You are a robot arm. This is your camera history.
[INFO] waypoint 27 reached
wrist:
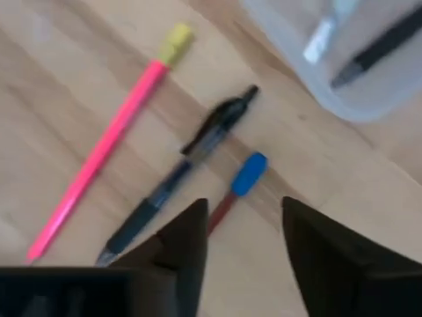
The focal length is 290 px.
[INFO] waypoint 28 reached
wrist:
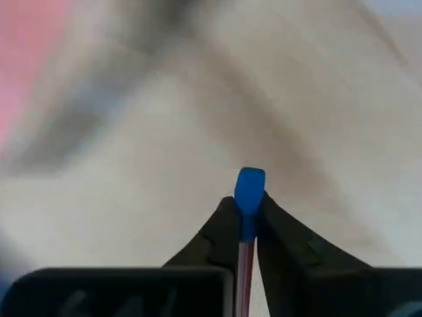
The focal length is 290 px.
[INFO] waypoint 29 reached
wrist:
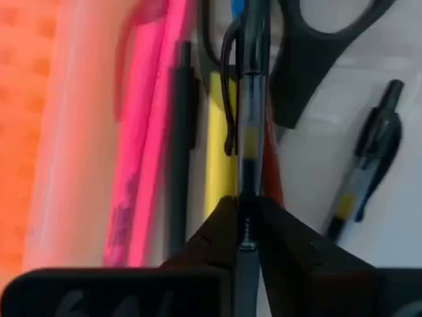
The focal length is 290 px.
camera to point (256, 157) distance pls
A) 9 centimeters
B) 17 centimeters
A)

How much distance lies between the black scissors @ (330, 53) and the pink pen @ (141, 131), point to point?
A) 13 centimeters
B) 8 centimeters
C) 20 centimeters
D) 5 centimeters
B)

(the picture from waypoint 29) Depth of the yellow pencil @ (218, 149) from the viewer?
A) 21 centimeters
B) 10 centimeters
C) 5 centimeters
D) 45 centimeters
B)

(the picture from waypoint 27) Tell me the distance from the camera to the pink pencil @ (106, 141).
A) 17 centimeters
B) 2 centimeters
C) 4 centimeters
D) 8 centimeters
A)

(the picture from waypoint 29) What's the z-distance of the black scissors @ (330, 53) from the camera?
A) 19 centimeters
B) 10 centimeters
B)

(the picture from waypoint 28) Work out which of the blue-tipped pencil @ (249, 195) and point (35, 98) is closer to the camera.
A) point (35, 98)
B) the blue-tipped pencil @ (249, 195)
B)

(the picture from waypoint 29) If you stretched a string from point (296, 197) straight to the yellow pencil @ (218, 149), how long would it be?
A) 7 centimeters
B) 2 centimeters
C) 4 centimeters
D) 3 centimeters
C)

